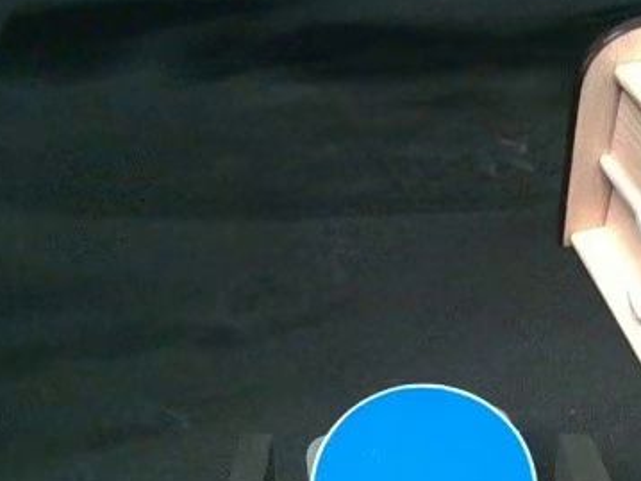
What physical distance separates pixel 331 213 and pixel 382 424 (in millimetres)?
154

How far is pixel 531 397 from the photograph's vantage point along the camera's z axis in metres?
0.238

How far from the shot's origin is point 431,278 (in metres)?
0.283

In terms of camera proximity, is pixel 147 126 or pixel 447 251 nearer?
pixel 447 251

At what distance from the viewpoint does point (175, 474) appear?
9.40 inches

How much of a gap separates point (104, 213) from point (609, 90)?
0.231 m

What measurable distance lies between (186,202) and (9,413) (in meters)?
0.120

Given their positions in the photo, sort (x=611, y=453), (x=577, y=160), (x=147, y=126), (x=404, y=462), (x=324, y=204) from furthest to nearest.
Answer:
1. (x=147, y=126)
2. (x=324, y=204)
3. (x=577, y=160)
4. (x=611, y=453)
5. (x=404, y=462)

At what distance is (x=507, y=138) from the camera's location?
13.42 inches

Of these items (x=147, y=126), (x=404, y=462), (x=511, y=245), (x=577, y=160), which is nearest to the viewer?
(x=404, y=462)

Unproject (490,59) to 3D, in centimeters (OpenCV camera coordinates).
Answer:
(9.7, -10.3, 39.5)

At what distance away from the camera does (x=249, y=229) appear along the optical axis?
1.048 feet

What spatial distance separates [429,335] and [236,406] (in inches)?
2.95

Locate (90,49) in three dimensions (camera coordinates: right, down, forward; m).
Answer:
(-0.146, -0.122, 0.462)

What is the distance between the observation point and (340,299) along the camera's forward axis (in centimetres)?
28.2

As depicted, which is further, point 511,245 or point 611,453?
point 511,245

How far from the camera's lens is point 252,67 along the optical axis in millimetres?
421

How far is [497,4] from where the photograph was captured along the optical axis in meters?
0.441

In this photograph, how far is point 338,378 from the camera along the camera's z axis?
0.256 meters

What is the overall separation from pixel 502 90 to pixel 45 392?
10.33 inches

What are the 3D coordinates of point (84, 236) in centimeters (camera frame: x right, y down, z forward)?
(-10.7, -0.2, 33.1)

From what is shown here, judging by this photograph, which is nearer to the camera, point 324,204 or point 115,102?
point 324,204

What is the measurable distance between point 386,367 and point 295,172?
123 mm
